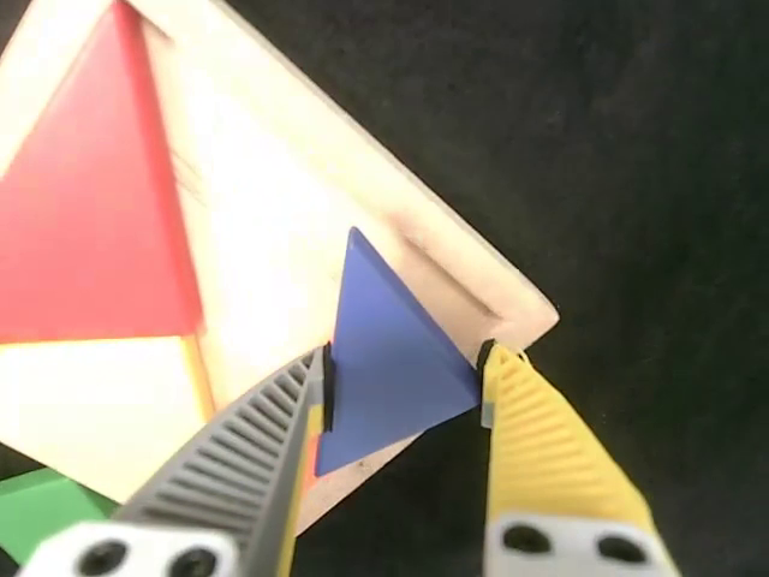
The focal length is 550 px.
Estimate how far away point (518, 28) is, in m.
0.109
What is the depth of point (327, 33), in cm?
10.8
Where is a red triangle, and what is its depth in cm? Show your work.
Location: (97, 263)
Endpoints: (89, 38), (101, 336)
Apparent span = sqrt((101 - 89)^2 + (336 - 38)^2) = 298 px
Real span: about 6.4 cm
Depth = focal length * real span / apparent span = 550 * 6.4 / 298 = 11.8 cm
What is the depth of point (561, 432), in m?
0.097
